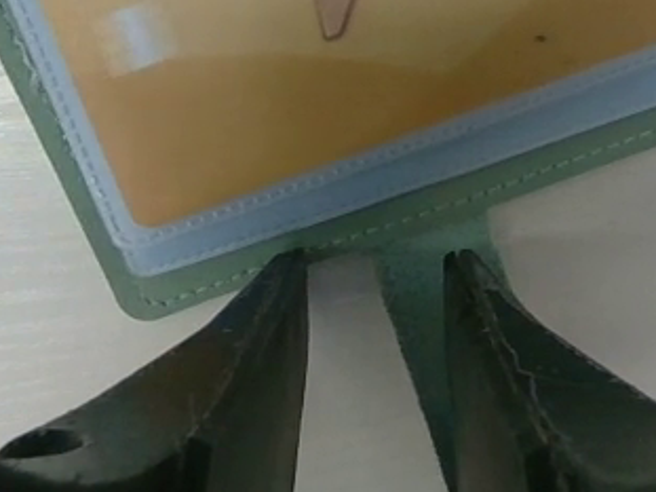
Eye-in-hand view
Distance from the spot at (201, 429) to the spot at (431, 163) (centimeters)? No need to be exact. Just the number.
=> 7
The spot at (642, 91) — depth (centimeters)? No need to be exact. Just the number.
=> 14
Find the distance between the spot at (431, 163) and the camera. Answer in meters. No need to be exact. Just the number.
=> 0.14
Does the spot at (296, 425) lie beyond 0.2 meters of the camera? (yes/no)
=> no
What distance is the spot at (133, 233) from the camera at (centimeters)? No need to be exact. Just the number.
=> 14
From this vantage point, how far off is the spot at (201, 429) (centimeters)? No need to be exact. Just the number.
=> 8
